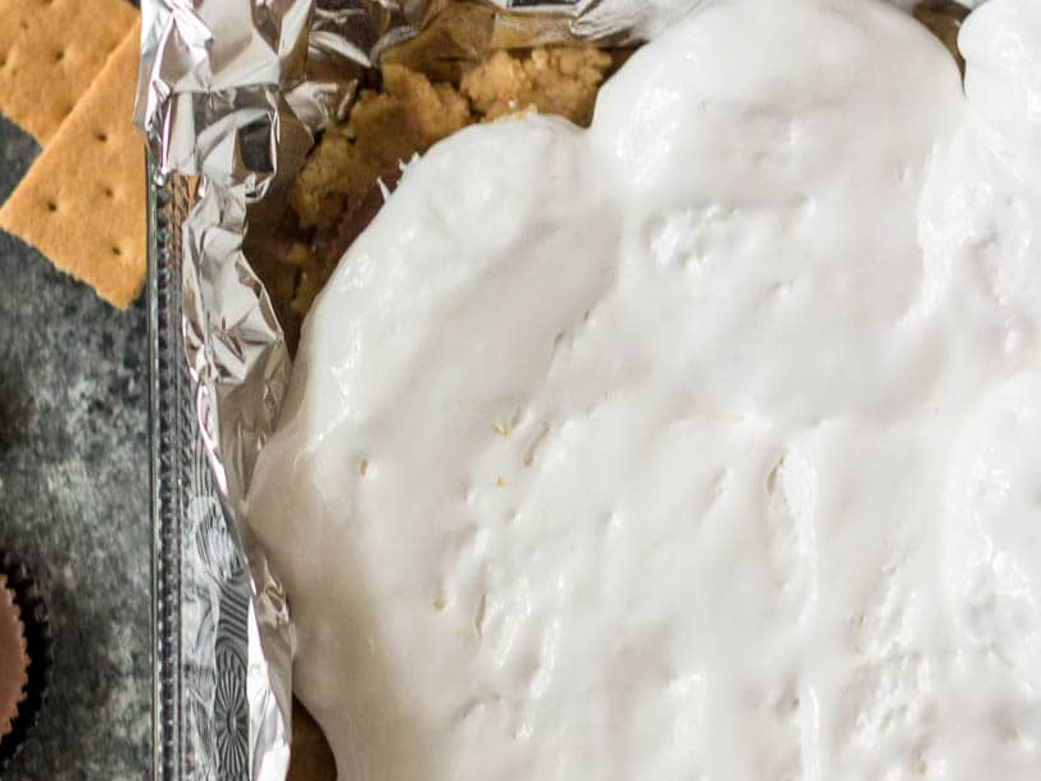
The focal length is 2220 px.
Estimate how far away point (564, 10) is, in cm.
34.9
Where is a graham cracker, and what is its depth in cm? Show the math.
Pixel: (91, 189)
Endpoints: (81, 276), (136, 25)
Size in the image = √((136 - 81)² + (276 - 25)²) = 257 px
Physical size ≈ 4.7 cm
Depth = focal length · physical size / size in the image = 2220 · 4.7 / 257 = 40.6 cm
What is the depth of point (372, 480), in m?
0.336
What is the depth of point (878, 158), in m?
0.337
